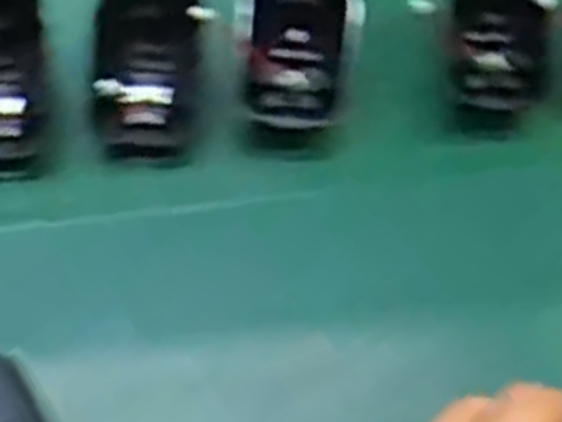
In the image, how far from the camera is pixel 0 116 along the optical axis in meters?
0.440

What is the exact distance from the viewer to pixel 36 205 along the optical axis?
1.471 ft

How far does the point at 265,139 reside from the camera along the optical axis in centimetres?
45.3

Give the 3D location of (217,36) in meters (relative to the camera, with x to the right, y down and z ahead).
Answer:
(-0.025, -0.068, 0.437)

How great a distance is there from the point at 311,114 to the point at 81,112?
0.091 meters

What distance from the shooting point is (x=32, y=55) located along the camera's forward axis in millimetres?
442

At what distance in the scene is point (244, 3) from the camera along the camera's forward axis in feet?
1.458

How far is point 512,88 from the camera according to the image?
0.453m

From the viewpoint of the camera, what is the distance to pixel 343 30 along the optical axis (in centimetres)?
44.9

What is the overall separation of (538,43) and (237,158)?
0.425 ft

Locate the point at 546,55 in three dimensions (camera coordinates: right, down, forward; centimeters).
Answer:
(10.7, -6.2, 44.8)

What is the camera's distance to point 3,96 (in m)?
0.439

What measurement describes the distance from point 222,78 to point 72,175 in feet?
0.235

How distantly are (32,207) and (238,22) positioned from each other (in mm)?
111

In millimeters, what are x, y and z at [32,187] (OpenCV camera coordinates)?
(-99, -9, 447)

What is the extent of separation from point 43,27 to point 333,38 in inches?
4.57

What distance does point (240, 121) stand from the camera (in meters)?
0.446

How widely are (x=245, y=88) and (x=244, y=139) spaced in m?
0.022
